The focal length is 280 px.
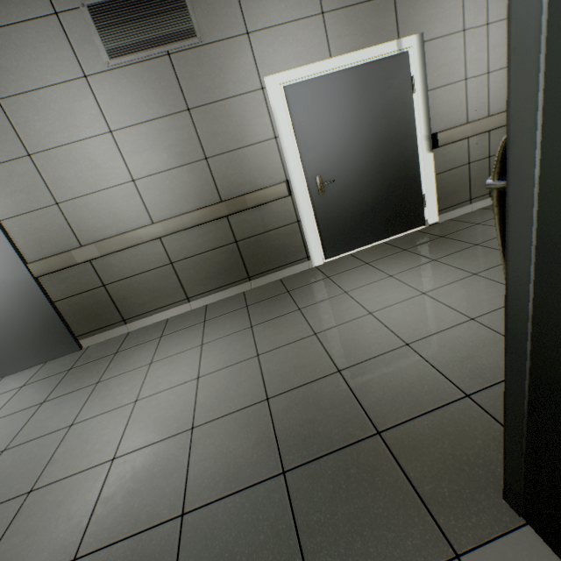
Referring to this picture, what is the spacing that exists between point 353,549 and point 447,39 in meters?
4.63

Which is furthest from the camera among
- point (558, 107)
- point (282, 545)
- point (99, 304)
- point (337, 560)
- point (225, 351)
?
point (99, 304)

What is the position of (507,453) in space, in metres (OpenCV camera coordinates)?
(0.74, 0.57, 0.92)

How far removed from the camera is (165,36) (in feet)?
8.83

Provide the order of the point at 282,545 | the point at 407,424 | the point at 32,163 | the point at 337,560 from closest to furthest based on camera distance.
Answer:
the point at 337,560 → the point at 282,545 → the point at 407,424 → the point at 32,163

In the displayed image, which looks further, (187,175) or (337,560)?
(187,175)

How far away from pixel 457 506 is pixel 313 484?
0.56 meters

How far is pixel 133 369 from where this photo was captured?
2637 mm

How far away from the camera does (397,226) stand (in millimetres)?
3805

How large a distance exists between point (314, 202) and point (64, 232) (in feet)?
9.31

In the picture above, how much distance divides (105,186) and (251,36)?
215 centimetres

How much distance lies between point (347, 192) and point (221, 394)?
9.04 ft

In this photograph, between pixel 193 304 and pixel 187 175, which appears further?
pixel 193 304

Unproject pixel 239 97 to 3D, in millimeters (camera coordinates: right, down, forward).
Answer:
(-433, -1943, 2982)

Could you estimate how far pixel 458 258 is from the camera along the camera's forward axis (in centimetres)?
280

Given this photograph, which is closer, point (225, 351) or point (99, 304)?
point (225, 351)

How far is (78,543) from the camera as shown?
1320 mm

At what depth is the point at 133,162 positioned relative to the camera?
297 cm

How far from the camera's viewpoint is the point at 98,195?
3008 millimetres

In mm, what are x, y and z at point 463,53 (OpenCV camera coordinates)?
(2143, -2667, 3289)

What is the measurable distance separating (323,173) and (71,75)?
8.77ft

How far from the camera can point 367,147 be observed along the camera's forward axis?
11.1ft

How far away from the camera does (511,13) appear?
0.50m
